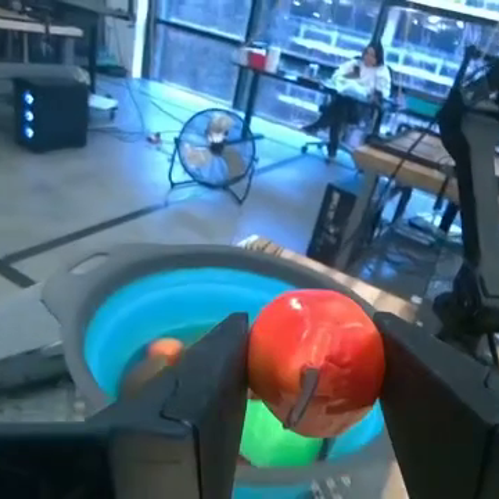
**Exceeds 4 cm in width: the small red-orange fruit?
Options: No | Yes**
No

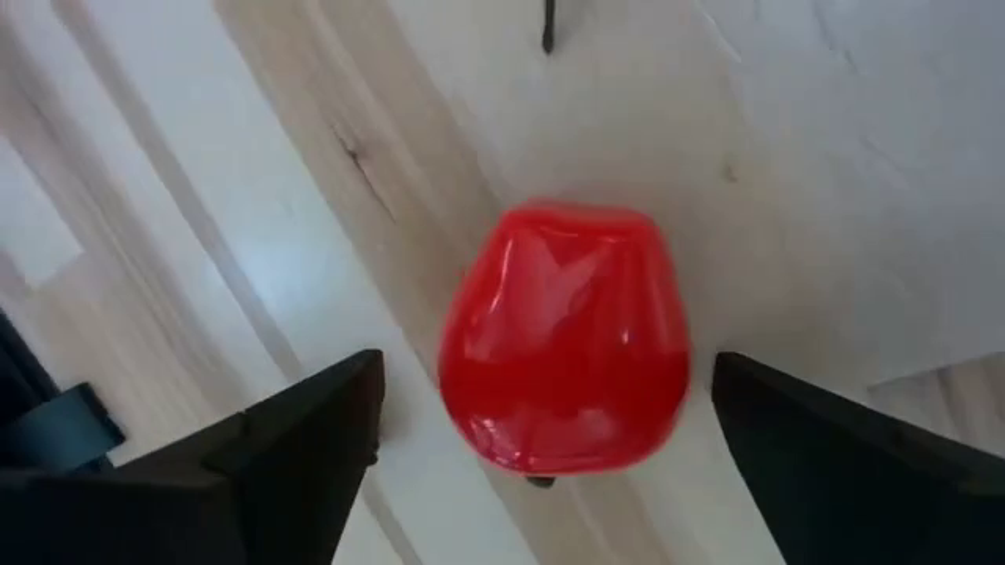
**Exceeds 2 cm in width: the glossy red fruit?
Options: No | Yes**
Yes

